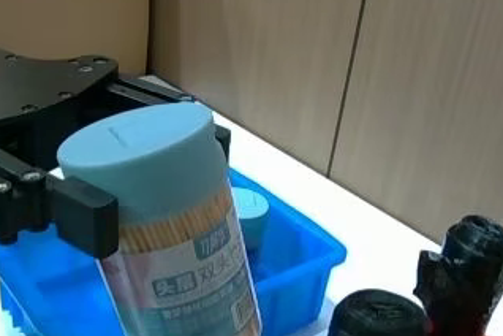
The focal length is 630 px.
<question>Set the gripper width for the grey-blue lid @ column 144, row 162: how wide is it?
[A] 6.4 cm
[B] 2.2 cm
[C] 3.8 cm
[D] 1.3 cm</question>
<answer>[C] 3.8 cm</answer>
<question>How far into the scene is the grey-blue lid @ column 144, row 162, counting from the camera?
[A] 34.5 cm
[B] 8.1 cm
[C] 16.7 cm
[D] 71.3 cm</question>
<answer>[C] 16.7 cm</answer>
